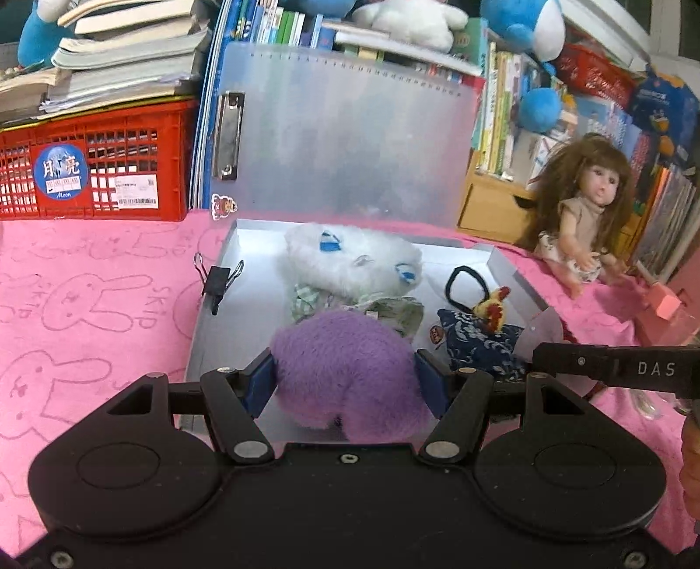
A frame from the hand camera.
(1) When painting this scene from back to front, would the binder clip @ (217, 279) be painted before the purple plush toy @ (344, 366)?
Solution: yes
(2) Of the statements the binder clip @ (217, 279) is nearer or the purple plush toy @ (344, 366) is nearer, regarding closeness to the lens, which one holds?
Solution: the purple plush toy is nearer
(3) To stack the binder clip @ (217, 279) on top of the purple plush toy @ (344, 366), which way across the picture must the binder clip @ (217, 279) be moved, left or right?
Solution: right
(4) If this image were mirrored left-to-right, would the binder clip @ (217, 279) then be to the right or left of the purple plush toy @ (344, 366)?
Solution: right
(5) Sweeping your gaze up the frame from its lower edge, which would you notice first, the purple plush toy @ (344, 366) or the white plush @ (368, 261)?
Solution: the purple plush toy
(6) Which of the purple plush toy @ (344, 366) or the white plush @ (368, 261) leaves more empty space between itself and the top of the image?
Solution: the purple plush toy
